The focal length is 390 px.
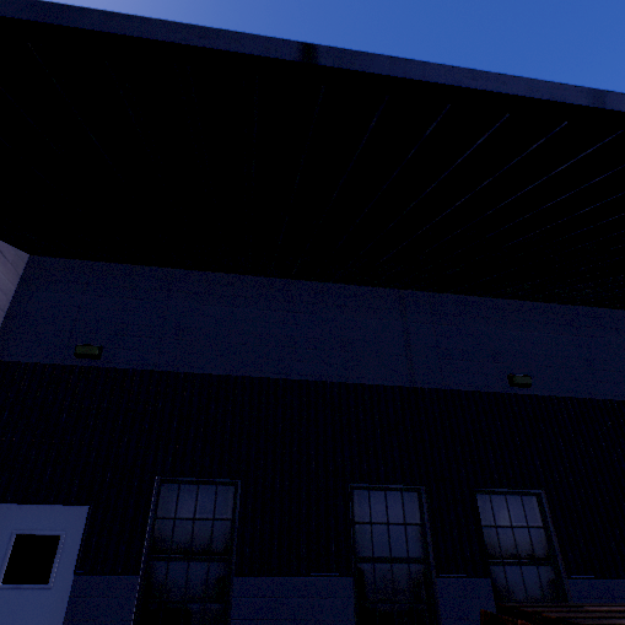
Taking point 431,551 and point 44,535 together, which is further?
point 431,551

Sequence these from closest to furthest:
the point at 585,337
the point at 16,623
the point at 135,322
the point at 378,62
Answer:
the point at 378,62, the point at 16,623, the point at 135,322, the point at 585,337

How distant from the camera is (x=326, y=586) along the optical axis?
6390 mm

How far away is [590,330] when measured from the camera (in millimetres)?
10205

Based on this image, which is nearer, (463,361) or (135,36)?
(135,36)

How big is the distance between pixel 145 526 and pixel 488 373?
24.9ft

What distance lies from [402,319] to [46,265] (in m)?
8.10

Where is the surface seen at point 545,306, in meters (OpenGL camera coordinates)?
(5.90, 0.12, -10.35)

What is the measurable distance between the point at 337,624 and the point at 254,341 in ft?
17.1

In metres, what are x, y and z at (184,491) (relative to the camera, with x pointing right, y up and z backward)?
(-2.31, -3.25, -6.82)

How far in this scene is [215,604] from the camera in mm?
6092

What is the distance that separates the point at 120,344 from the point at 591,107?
26.0 ft

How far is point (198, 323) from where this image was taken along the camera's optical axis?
27.4 feet

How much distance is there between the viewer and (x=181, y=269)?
29.4 feet

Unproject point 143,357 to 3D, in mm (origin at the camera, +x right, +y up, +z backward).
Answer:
(-3452, -938, -7757)

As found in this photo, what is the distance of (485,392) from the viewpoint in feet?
28.8

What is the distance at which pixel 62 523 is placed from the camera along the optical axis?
6182 millimetres

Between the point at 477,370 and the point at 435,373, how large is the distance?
1.03m

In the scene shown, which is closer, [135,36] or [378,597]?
[135,36]

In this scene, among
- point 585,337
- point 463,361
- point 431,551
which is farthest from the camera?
point 585,337

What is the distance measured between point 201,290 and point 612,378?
9.80m

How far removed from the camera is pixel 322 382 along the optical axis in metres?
8.20

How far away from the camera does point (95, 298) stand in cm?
820
